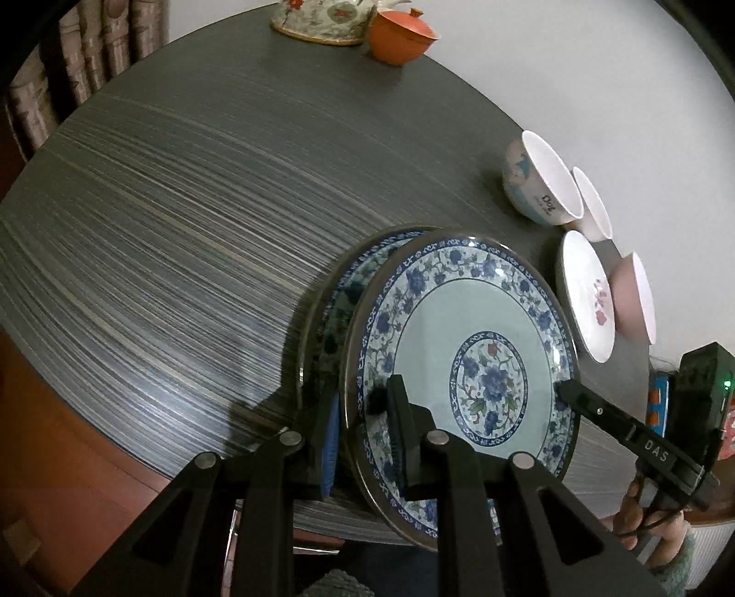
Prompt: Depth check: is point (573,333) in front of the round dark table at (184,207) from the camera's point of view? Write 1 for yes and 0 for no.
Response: 0

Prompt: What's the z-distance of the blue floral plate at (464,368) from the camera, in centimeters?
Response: 16.4

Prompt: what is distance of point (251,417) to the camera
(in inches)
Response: 5.4

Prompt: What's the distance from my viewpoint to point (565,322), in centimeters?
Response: 19.0

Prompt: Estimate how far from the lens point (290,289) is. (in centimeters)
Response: 16.0

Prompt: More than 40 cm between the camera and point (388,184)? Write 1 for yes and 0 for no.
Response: 0

